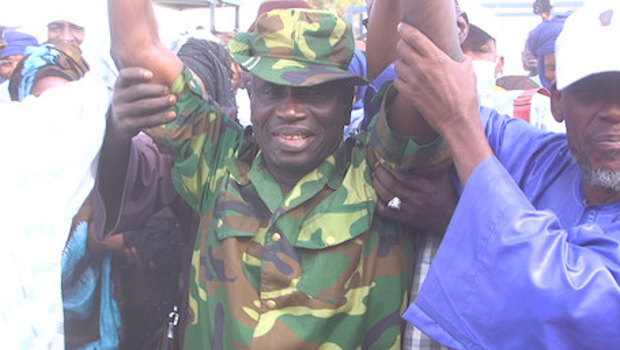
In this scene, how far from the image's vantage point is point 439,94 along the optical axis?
1379 mm

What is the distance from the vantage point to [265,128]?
174cm

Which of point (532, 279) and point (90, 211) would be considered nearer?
point (532, 279)

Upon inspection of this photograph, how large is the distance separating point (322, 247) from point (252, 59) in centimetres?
57

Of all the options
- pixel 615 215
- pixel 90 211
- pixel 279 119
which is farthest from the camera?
pixel 90 211

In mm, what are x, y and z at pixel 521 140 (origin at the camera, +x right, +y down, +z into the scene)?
(595, -96, 1744)

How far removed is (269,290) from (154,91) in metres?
0.60

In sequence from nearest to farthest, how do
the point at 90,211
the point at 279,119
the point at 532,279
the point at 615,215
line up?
the point at 532,279 → the point at 615,215 → the point at 279,119 → the point at 90,211

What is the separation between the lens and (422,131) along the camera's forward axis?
156 cm

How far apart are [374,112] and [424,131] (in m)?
0.34

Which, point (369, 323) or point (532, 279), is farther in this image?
point (369, 323)

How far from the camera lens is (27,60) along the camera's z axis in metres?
2.96

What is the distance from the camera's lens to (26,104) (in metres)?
1.64

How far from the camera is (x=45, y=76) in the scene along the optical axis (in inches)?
112

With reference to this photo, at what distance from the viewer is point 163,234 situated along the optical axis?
8.19 feet

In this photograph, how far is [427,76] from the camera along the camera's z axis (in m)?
1.39

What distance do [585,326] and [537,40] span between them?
11.3ft

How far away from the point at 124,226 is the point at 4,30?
520 cm

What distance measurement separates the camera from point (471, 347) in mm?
1265

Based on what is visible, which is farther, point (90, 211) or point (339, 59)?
point (90, 211)

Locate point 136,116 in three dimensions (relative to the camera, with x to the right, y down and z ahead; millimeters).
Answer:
(-456, -154, 1648)

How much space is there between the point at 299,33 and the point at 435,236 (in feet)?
2.24

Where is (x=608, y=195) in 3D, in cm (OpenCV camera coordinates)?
(71, 5, 146)
